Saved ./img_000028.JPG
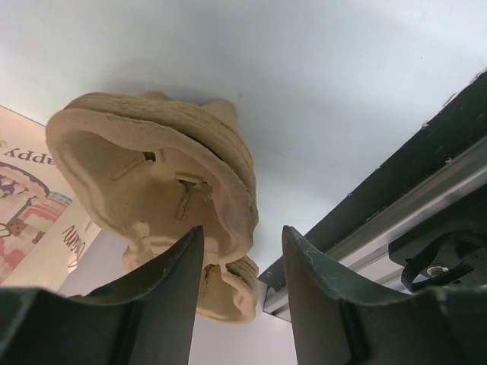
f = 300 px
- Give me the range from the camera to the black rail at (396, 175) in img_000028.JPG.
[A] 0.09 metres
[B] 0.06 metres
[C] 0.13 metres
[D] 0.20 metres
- D
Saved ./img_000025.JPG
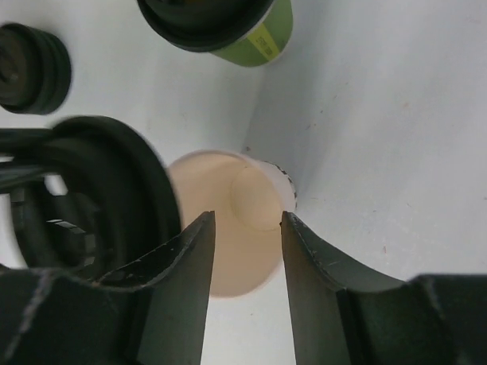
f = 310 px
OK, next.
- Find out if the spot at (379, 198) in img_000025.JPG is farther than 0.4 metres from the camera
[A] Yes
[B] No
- B
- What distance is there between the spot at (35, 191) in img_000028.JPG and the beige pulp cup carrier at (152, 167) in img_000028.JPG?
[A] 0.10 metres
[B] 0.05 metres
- A
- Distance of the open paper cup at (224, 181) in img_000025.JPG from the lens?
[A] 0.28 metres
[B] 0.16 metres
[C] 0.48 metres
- A
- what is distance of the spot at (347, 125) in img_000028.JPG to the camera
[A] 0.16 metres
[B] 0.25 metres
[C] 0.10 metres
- A
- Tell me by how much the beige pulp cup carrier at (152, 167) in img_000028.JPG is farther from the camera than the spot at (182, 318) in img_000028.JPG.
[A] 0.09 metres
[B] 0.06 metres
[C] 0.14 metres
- B
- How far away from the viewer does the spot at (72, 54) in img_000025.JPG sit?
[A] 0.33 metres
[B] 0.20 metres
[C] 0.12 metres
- A
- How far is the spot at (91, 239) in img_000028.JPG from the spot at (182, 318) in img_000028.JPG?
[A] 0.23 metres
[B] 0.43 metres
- A
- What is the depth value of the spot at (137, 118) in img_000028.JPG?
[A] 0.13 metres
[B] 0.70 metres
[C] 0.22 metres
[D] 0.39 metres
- A
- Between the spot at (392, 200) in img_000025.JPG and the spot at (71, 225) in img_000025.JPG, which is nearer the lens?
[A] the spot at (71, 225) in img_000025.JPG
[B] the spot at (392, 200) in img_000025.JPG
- A
